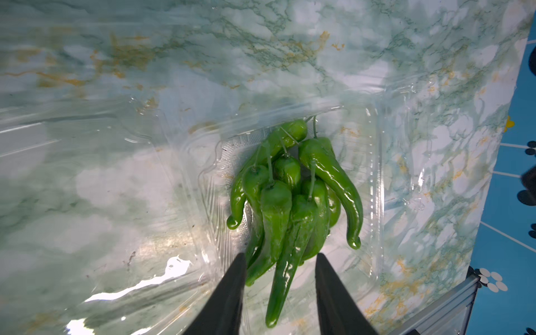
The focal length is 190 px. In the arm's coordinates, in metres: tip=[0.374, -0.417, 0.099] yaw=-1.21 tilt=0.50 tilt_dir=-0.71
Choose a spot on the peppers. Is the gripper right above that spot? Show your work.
Peppers: pixel (287, 203)
Going straight down, the gripper lands at: (241, 205)
Error right in the picture ~ 0.026 m
Error up in the picture ~ 0.012 m
Picture right, in the arm's axes = (cos(yaw), sin(yaw)) = (cos(-1.21), sin(-1.21)) = (0.353, -0.936)
Picture up, in the arm's axes = (-sin(yaw), cos(yaw)) = (0.936, 0.353)
Move = error right * picture right + error up * picture up = 0.026 * (0.353, -0.936) + 0.012 * (0.936, 0.353) = (0.020, -0.020) m
Target = tip + move = (0.374, -0.417) + (0.020, -0.020) = (0.394, -0.437) m
Distance to move = sqrt(0.020**2 + (-0.020)**2) = 0.028 m
Lined up (within 0.02 m)? 0.028 >= 0.02, so no
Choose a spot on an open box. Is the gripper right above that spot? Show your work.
Open box: pixel (377, 174)
Going straight down, the gripper lands at: (241, 205)
Error right in the picture ~ 0.168 m
Error up in the picture ~ 0.000 m
Picture right, in the arm's axes = (cos(yaw), sin(yaw)) = (cos(-1.21), sin(-1.21)) = (0.353, -0.936)
Picture up, in the arm's axes = (-sin(yaw), cos(yaw)) = (0.936, 0.353)
Move = error right * picture right + error up * picture up = 0.168 * (0.353, -0.936) + 0.000 * (0.936, 0.353) = (0.059, -0.157) m
Target = tip + move = (0.374, -0.417) + (0.059, -0.157) = (0.433, -0.574) m
Distance to move = sqrt(0.059**2 + (-0.157)**2) = 0.168 m
Lined up (within 0.02 m)? 0.168 >= 0.02, so no
